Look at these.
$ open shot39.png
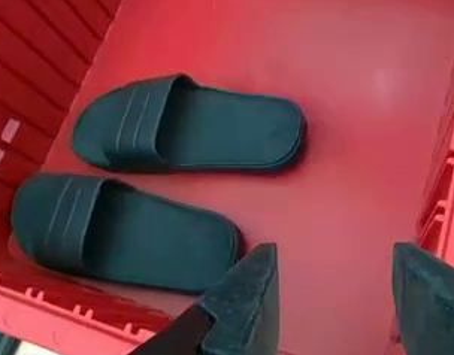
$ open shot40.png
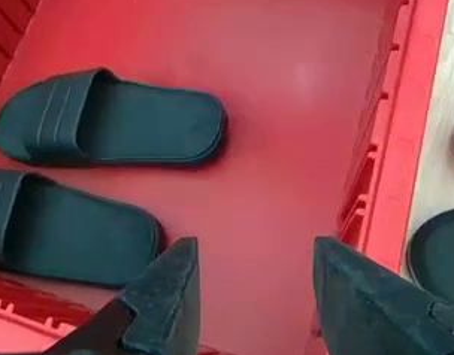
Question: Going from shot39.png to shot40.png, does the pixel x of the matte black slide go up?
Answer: No

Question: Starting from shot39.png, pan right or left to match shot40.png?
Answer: Right

